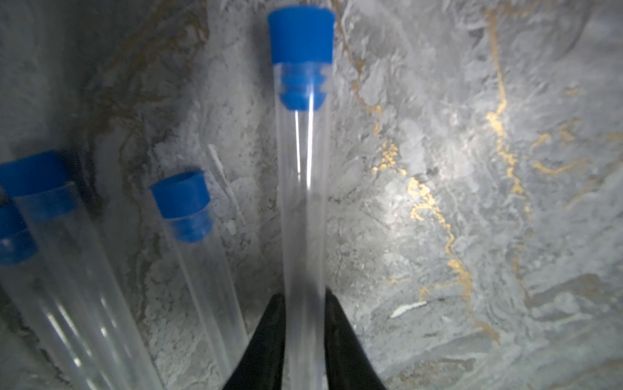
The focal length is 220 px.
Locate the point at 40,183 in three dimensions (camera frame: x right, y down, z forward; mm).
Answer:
(-90, -4, 72)

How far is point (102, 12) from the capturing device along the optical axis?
6.4 centimetres

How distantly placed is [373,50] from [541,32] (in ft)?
0.15

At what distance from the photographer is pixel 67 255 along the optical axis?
9.5 cm

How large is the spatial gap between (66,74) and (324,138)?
8.7 centimetres

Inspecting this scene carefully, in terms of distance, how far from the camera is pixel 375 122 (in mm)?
72

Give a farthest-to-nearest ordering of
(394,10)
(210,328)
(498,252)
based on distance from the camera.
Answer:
(210,328), (498,252), (394,10)

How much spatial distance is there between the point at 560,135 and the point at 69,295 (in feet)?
0.66

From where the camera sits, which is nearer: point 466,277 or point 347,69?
point 347,69

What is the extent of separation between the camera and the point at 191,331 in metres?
0.11

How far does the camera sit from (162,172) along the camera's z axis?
0.263ft

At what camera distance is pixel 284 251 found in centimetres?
8.8

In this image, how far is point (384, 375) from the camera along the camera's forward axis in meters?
0.11

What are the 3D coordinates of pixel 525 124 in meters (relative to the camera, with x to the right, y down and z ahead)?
(0.066, -0.021, 0.070)

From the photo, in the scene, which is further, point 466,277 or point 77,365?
point 77,365

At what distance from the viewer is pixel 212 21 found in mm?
63

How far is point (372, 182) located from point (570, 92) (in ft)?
0.20

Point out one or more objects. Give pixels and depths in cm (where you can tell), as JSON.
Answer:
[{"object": "grey marble desk", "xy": [475, 201], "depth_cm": 7.9}, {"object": "blue stopper", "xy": [301, 34]}]
